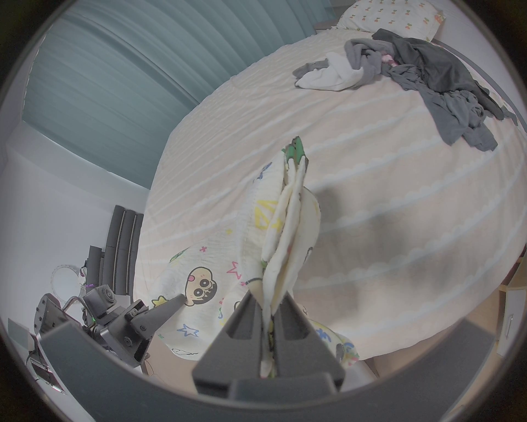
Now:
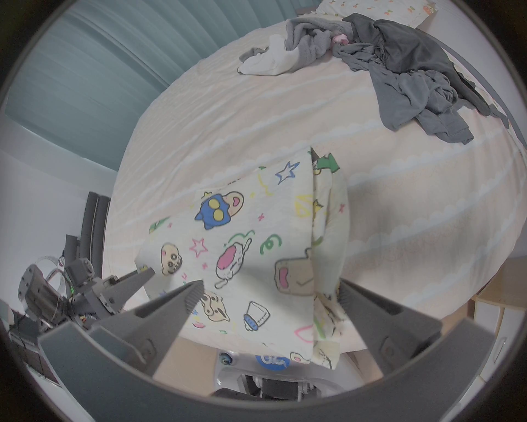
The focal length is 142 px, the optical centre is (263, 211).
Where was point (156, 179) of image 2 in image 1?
[217, 189]
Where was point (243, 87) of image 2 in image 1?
[307, 100]
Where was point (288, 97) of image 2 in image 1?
[362, 112]
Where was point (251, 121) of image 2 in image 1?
[334, 133]
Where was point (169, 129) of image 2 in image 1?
[221, 140]
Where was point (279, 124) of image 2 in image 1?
[364, 137]
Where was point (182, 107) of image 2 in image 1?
[232, 119]
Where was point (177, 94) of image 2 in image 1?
[217, 108]
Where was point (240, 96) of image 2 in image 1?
[308, 109]
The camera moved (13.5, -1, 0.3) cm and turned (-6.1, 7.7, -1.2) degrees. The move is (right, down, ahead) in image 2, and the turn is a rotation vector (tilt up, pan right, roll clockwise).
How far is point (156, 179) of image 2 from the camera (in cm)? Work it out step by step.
Match in image 1: (217, 189)
Lens distortion: too large to triangulate
Depth ≈ 34.4 cm
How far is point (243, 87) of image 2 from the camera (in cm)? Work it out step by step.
Match in image 1: (307, 100)
Lens distortion: too large to triangulate
Depth ≈ 28.7 cm
